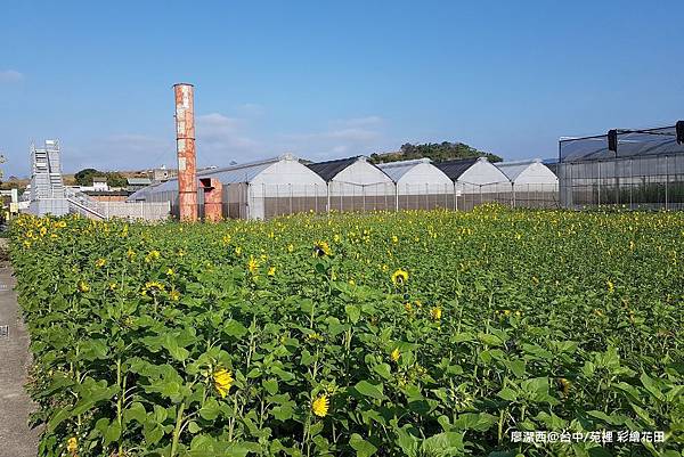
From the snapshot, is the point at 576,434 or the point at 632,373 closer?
the point at 576,434

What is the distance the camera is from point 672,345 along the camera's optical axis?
3.85m

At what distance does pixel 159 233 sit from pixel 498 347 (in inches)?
418

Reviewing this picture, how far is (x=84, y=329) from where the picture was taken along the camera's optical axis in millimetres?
3043

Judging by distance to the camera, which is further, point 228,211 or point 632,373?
point 228,211

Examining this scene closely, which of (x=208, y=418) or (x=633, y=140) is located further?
(x=633, y=140)

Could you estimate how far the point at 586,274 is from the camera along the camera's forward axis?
7027 millimetres

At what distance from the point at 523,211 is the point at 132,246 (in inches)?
673

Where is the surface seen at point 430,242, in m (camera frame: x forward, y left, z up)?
(10.47, -1.42, -0.22)

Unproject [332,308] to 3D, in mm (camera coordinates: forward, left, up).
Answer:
(3025, 45, -370)

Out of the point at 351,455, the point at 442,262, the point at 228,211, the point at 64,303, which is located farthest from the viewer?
the point at 228,211

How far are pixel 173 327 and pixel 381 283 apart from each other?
2516 mm

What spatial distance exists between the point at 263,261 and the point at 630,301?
9.19ft

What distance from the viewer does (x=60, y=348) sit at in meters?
2.65

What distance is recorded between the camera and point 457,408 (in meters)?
1.86

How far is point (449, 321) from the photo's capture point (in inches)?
121

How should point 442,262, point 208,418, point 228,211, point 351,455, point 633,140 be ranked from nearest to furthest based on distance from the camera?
point 208,418, point 351,455, point 442,262, point 633,140, point 228,211

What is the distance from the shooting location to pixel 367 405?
2.03 m

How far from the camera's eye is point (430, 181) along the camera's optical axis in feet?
113

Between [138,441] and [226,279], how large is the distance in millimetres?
1325

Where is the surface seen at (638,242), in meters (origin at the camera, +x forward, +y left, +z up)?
(10.48, -4.78, -0.22)

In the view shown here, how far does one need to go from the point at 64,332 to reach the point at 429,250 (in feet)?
23.3

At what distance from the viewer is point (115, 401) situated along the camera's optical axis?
226 centimetres
